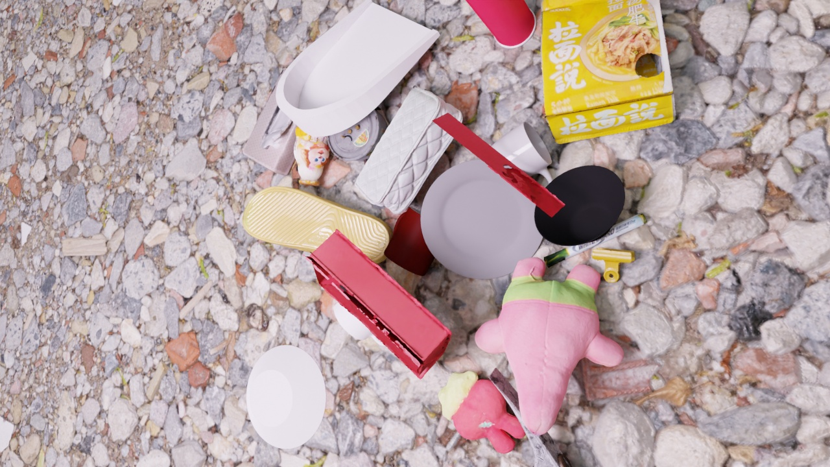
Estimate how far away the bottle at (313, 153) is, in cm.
104.2
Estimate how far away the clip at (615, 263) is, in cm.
80.1
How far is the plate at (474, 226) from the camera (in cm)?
86.0
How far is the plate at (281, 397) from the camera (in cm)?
101.6
